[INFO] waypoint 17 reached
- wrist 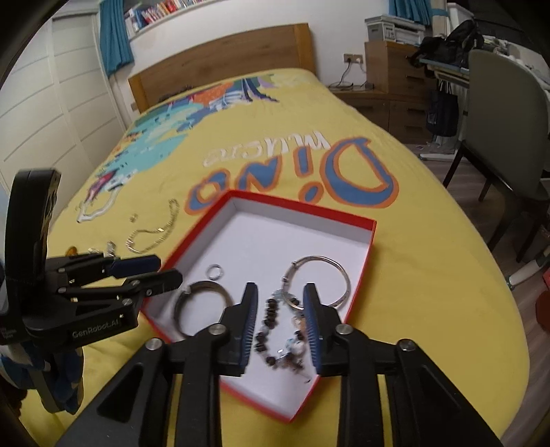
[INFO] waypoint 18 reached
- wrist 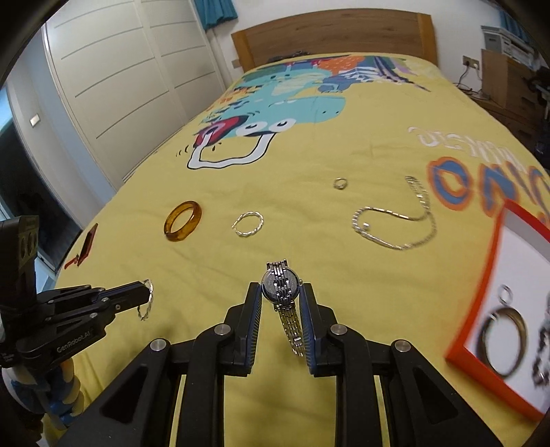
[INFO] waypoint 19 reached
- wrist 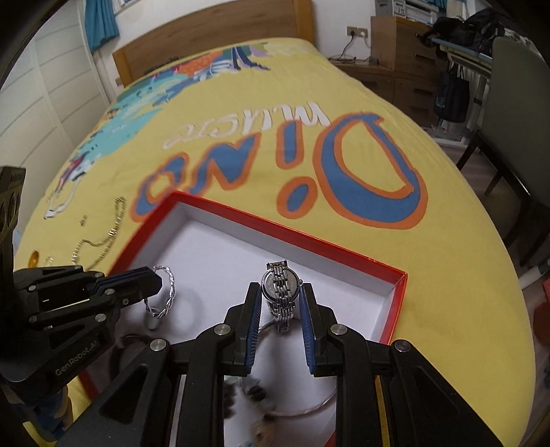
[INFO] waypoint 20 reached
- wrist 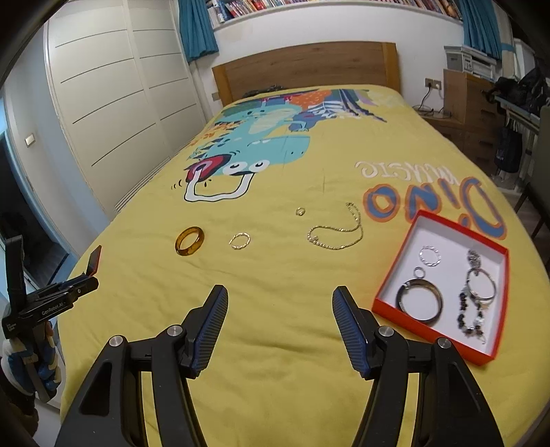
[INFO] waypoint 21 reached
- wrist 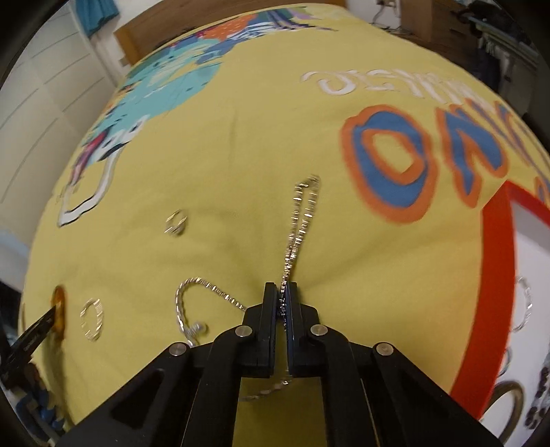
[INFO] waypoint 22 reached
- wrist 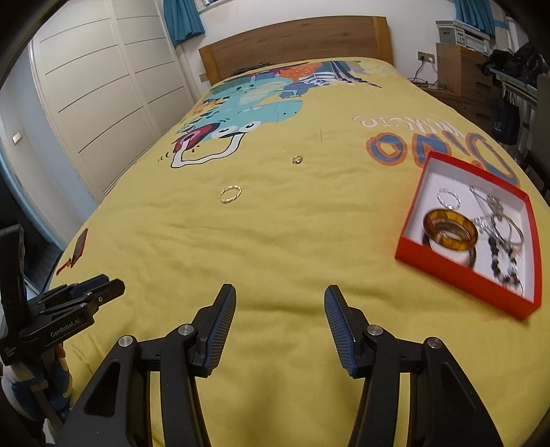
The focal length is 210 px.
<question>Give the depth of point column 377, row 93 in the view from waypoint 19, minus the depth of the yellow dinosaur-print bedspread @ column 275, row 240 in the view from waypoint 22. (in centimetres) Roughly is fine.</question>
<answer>80</answer>
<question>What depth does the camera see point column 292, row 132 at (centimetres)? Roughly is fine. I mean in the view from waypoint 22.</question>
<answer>44</answer>
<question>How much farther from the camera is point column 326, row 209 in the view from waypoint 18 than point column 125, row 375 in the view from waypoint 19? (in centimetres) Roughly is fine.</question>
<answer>20</answer>
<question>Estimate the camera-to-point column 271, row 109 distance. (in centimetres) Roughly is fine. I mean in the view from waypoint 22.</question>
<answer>63</answer>
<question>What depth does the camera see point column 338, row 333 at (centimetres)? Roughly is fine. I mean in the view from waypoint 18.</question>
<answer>7</answer>
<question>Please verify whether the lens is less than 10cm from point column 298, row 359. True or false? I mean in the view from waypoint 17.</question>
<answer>False.</answer>
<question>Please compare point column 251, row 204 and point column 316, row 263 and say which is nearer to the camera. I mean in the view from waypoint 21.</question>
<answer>point column 316, row 263</answer>
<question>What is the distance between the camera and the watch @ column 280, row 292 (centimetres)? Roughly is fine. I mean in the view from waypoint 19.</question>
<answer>11</answer>
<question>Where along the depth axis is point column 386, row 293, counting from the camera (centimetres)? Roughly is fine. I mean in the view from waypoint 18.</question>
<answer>17</answer>
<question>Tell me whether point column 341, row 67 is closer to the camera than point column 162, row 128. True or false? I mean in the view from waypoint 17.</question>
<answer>False.</answer>
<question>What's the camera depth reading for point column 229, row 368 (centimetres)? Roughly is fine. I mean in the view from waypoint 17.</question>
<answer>6</answer>
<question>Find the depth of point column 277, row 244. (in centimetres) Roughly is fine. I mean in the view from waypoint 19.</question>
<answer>15</answer>
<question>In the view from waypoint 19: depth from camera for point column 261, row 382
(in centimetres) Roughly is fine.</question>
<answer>11</answer>
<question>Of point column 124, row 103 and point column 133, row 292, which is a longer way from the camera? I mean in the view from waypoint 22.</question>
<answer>point column 124, row 103</answer>
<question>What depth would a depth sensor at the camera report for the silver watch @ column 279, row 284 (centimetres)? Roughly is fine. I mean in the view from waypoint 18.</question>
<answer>12</answer>
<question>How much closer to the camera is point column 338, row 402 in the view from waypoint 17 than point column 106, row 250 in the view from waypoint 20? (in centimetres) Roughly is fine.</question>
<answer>41</answer>
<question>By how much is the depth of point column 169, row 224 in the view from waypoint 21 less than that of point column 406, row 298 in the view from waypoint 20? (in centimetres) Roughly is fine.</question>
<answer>11</answer>
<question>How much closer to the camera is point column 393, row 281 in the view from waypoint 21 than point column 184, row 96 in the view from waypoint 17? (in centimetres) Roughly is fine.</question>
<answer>103</answer>
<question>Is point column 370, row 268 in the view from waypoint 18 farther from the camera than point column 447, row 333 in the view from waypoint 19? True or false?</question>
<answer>True.</answer>
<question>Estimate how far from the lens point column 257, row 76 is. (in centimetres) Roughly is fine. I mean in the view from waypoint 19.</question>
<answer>54</answer>
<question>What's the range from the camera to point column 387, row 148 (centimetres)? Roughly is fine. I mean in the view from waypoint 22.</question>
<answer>33</answer>
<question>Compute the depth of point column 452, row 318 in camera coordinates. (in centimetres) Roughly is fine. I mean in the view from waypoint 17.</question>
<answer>15</answer>
